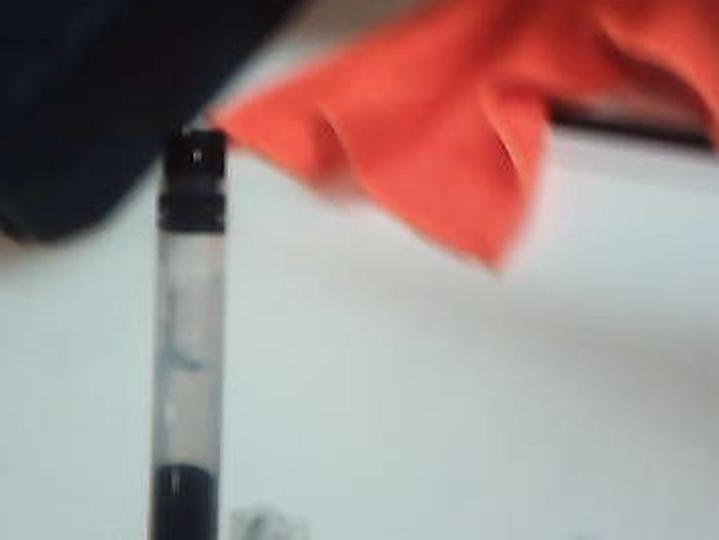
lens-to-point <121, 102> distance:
19 inches
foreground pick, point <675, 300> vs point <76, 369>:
point <675, 300>
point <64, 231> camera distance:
20 inches
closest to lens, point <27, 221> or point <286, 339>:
point <286, 339>
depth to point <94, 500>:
15 inches
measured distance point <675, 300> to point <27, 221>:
13 inches
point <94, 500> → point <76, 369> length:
3 inches
